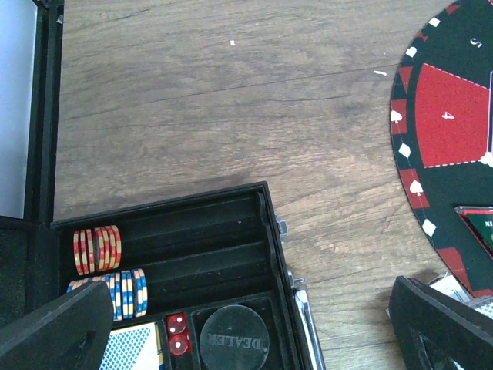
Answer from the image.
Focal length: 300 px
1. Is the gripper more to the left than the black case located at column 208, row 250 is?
no
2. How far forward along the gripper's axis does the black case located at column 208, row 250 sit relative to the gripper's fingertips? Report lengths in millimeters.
about 166 millimeters
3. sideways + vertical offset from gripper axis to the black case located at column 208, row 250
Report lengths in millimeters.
left by 40 millimeters, then down by 105 millimeters
